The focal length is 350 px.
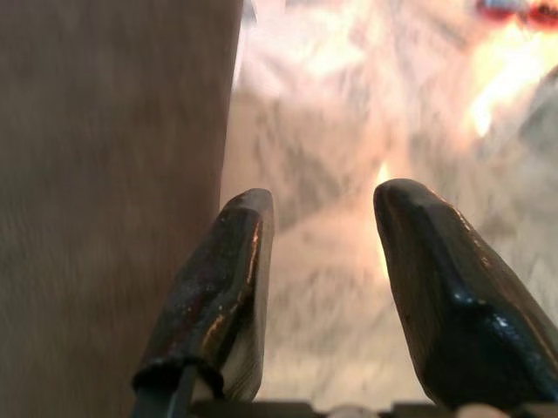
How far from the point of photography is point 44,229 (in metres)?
0.165

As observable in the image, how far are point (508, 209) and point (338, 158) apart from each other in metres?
0.452

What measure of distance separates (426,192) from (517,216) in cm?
98.6

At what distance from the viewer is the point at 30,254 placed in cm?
15.8

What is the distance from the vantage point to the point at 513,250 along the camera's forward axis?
0.856 metres

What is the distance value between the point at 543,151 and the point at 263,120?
775 millimetres

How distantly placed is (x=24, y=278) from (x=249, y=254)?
0.456ft

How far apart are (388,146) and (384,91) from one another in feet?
0.501

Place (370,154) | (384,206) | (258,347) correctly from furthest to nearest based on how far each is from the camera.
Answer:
(370,154), (384,206), (258,347)

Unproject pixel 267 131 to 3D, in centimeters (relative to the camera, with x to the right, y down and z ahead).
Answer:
(-2.7, -17.1, 83.0)

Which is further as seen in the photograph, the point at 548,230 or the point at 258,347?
the point at 548,230

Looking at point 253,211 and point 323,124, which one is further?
point 323,124

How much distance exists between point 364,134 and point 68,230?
777mm

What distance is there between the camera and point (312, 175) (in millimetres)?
820

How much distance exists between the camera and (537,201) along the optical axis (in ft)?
3.005

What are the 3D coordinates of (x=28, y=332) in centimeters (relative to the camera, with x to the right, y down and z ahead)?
(-10.3, 5.3, 14.5)

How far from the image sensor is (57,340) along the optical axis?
5.86 inches

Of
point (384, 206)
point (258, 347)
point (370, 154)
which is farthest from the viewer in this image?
point (370, 154)

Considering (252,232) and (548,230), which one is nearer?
(252,232)

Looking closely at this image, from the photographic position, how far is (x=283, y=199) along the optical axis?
0.797 meters

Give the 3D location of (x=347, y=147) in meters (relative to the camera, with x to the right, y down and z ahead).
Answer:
(0.165, -0.136, 0.845)

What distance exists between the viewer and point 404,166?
842mm

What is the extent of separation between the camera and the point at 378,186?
92 millimetres
